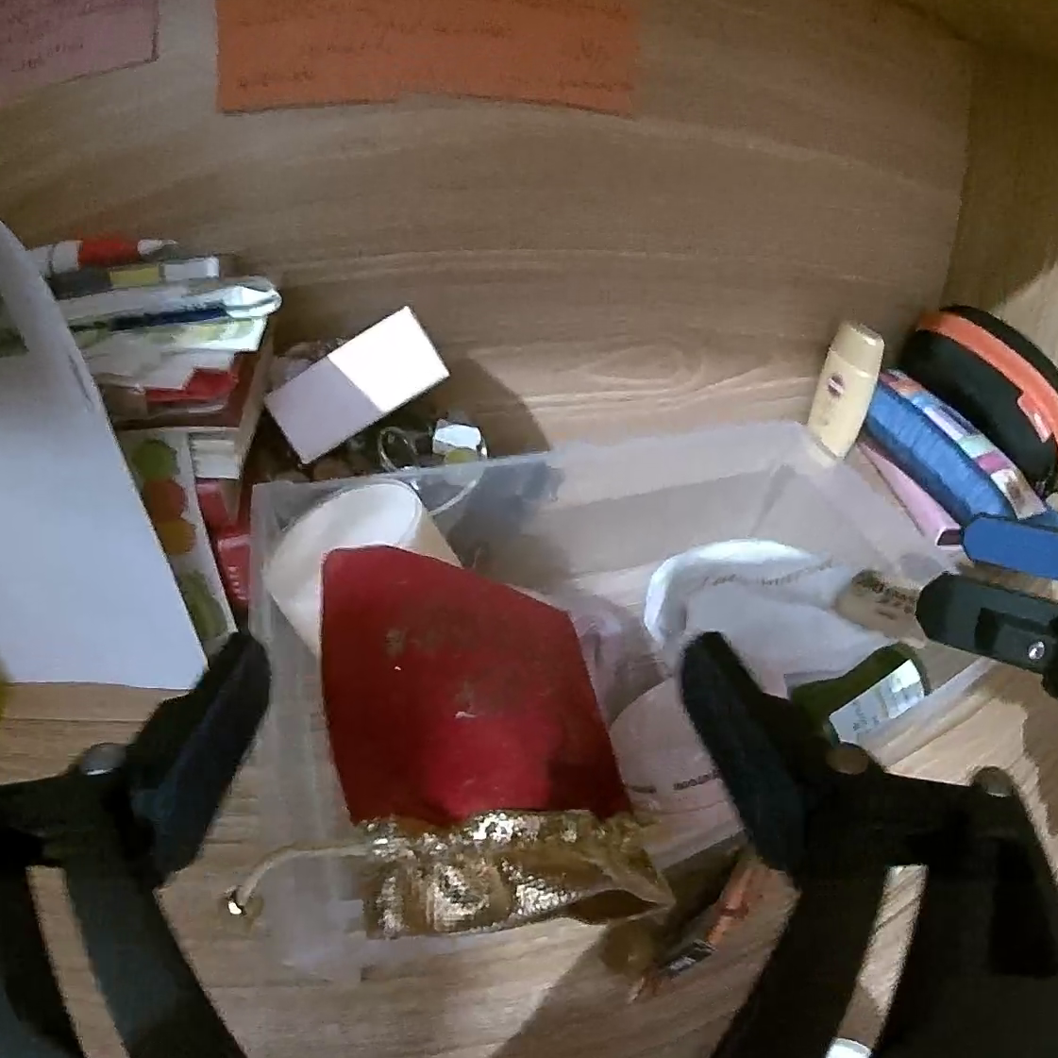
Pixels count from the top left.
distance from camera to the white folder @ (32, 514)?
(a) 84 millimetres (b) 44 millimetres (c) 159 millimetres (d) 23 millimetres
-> c
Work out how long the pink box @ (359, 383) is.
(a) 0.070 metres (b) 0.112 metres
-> a
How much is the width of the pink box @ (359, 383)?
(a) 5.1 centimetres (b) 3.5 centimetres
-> b
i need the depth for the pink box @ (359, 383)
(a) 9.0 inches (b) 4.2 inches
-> a
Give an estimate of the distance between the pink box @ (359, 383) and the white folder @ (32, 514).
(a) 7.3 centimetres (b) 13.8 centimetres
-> b
